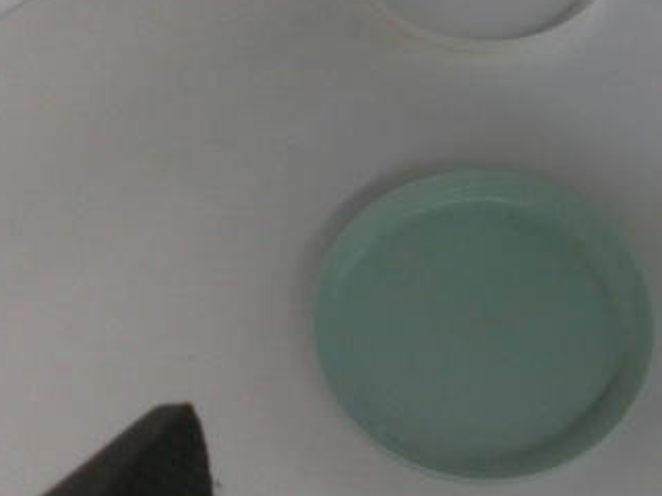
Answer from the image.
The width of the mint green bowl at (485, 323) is 0.189 metres.
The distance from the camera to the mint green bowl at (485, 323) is 0.541 metres.
